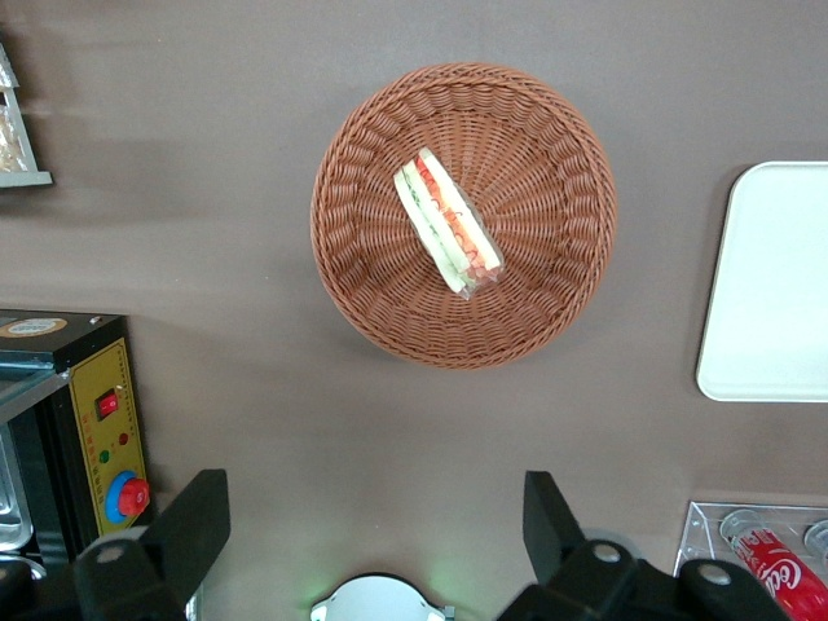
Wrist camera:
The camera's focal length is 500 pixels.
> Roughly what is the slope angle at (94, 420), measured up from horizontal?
around 90°
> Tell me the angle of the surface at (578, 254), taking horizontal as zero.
around 63°
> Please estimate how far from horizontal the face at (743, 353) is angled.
around 1°
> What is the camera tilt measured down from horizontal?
around 72°
